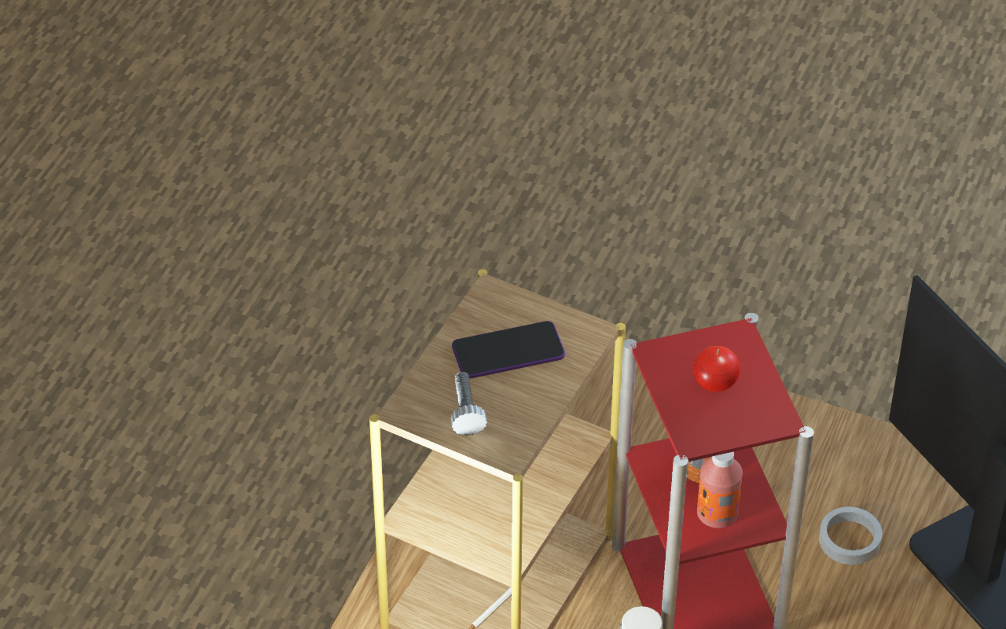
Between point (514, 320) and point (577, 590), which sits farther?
point (577, 590)

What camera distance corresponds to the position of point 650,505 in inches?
153.19

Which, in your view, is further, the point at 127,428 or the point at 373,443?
the point at 127,428

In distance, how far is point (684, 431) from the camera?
3.685 meters

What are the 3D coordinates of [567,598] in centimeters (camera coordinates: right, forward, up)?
(9.8, 405.7, -43.3)

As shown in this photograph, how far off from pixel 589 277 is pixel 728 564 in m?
1.630

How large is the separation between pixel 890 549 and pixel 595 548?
0.461 meters

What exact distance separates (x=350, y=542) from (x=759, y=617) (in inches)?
52.35

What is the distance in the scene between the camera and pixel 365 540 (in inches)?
204.06

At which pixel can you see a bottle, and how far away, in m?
(719, 491), 3.801 m

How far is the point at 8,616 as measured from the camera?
199.06 inches

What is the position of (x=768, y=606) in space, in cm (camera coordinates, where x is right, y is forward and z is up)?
(40.4, 405.5, -44.5)

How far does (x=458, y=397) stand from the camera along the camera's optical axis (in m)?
3.668

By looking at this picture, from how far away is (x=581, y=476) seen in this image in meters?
3.912

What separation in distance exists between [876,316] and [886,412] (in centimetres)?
26.5

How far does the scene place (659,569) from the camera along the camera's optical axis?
4.102 meters

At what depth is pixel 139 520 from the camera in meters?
5.215

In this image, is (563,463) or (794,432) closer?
(794,432)
